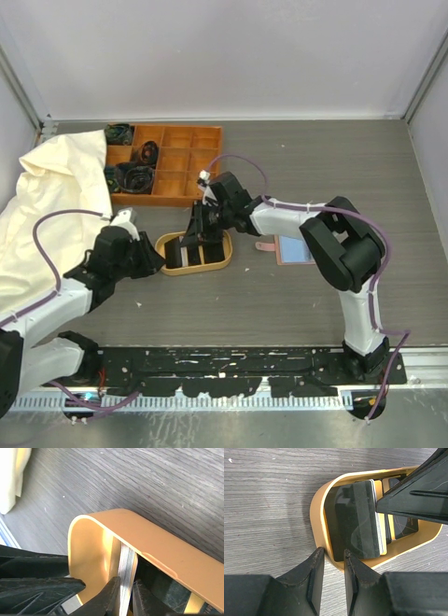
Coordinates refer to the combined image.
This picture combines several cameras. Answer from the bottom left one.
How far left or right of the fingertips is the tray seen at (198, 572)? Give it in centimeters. right by 4 centimeters
